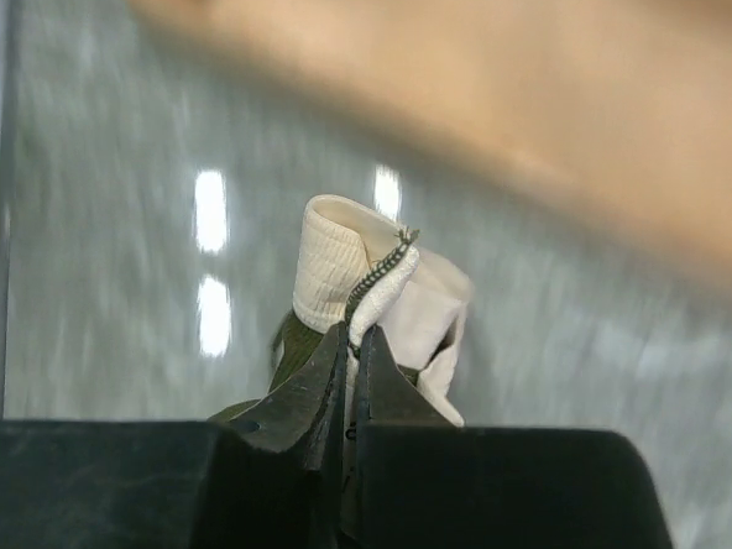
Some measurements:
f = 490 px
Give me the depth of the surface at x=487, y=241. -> about 35.5 cm
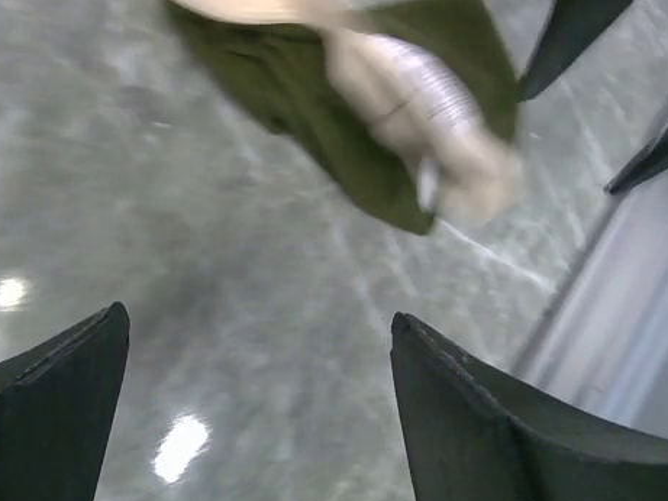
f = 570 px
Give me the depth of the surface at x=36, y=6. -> about 27.2 cm
